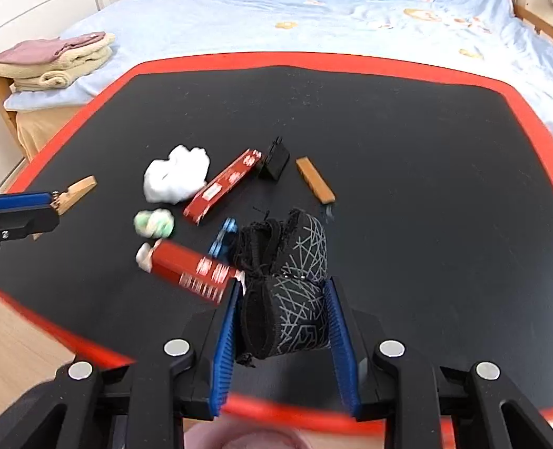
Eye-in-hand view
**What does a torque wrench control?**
How tightly a fastener is turned

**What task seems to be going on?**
Clearing small items off a table

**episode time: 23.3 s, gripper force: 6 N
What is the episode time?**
The episode time is 23.3 s.

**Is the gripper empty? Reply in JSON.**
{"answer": "no"}

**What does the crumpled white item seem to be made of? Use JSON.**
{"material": "paper tissue"}

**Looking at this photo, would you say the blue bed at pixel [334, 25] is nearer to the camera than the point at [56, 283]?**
Nope

